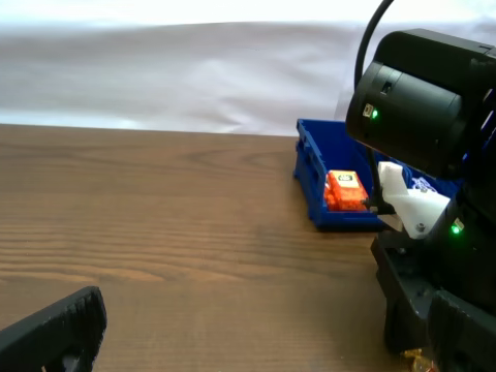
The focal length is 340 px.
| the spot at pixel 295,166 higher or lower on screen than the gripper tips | higher |
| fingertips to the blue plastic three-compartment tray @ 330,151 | 43.4 cm |
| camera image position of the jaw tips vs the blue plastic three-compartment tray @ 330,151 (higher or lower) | lower |
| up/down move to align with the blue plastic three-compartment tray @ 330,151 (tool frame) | down: 10.5 cm |
